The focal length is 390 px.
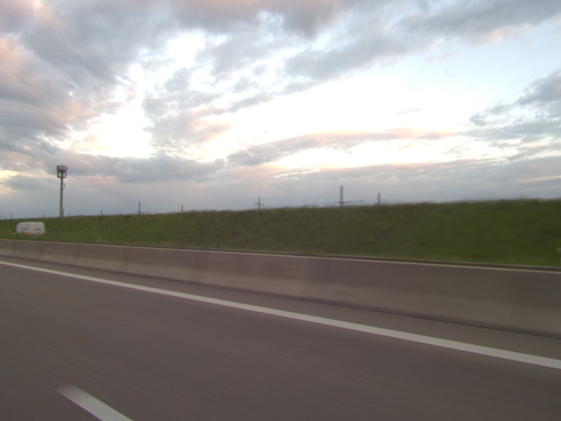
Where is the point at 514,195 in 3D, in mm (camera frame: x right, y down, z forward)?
(16824, -1029, 29339)

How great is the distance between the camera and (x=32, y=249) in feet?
55.5

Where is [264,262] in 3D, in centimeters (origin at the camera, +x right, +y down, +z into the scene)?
(-34, 110, 845)

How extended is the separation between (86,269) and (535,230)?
83.8ft

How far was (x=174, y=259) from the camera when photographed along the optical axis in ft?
34.3

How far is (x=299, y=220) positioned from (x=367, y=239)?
354 inches

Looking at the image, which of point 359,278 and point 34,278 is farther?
point 34,278

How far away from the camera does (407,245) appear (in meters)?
28.6

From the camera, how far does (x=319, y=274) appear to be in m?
7.69

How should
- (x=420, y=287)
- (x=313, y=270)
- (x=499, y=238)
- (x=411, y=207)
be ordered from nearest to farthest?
(x=420, y=287), (x=313, y=270), (x=499, y=238), (x=411, y=207)

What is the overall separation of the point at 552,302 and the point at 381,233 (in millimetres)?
26300

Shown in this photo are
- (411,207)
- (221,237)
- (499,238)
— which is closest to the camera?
(499,238)

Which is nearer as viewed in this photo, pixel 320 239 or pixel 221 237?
pixel 320 239

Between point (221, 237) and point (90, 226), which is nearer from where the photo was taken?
point (221, 237)

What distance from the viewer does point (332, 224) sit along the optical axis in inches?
1391

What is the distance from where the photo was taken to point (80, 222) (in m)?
70.3

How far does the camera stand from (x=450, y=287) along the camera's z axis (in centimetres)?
611

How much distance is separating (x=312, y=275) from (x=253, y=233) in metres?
32.2

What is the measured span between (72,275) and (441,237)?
945 inches

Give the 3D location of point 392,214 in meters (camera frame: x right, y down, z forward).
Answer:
(9.28, 0.34, 33.38)

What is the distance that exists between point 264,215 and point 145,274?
31.7 meters

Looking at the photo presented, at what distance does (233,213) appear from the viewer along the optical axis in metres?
46.2

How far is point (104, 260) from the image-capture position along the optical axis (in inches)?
501
